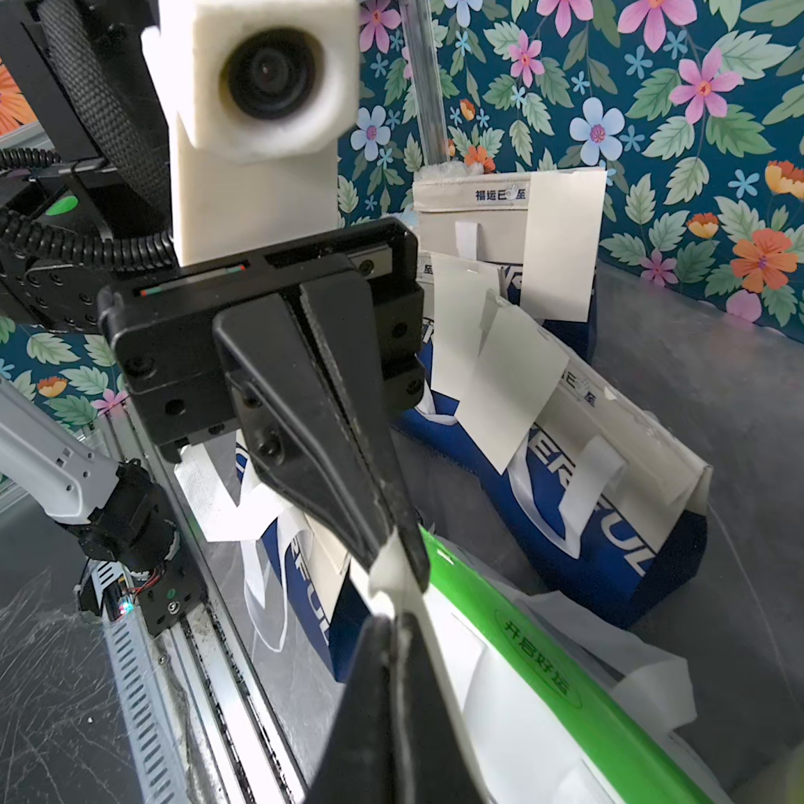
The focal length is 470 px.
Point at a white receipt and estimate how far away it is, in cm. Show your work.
Position in the image: (568, 196)
Endpoints: (524, 239), (597, 247)
Apparent size = √((597 - 524)² + (247 - 239)²) = 73 px
Real size ≈ 7.0 cm
Depth = focal length × real size / apparent size = 470 × 7.0 / 73 = 45.1 cm
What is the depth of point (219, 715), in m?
0.481
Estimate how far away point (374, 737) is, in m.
0.068
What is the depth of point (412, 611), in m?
0.088
